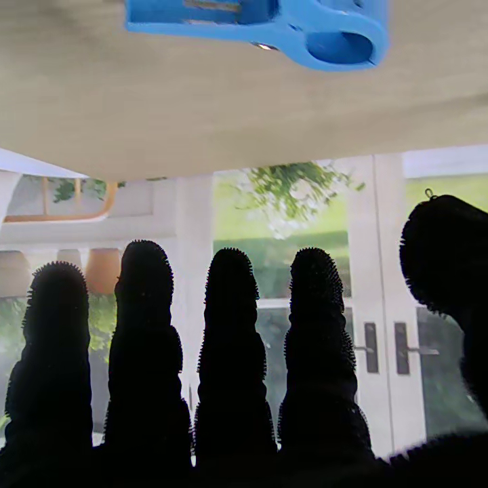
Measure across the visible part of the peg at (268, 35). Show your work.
Actual size ~ 11.6 cm
Edges: (171, 35), (388, 35)
Size in pixels = 388 - 171 = 217 px
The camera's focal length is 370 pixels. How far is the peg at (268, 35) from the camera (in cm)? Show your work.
Depth = focal length * actual size / size in pixels = 370 * 11.6 / 217 = 19.8 cm
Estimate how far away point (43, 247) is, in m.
0.645
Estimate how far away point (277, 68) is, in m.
0.280
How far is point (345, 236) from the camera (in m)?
0.592
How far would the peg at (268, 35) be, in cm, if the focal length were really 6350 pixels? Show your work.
Depth = focal length * actual size / size in pixels = 6350 * 11.6 / 217 = 339.4 cm
